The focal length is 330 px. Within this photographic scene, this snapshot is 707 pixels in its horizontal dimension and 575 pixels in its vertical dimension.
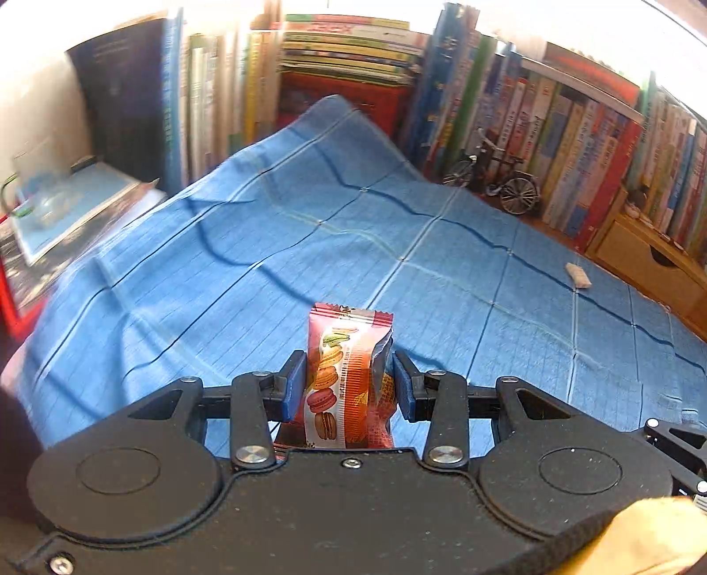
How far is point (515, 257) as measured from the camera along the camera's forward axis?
0.39 m

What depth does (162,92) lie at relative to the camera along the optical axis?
0.916 feet

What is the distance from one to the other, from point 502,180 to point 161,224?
1.562 ft

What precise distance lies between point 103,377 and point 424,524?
0.888ft

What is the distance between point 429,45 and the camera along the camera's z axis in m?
0.38

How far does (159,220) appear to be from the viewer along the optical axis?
261 mm

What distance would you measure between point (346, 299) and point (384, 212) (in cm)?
16.0

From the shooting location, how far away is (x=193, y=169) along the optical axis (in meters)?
0.40

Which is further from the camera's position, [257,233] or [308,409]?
[257,233]

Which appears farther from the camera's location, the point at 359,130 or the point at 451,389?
the point at 359,130

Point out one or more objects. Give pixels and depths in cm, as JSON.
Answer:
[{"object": "blue cloth", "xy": [265, 247], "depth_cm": 34.4}, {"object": "snack packet", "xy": [347, 376], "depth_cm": 11.5}]

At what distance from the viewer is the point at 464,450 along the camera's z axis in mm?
59

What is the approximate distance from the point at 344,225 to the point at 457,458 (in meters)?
0.35

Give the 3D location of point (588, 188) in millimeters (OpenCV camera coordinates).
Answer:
(379, -145, 416)

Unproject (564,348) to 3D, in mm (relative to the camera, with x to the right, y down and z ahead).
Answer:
(226, 74, 293)

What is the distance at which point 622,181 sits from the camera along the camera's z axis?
0.37 metres

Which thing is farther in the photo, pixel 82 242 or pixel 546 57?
pixel 546 57

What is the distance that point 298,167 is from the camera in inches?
16.01
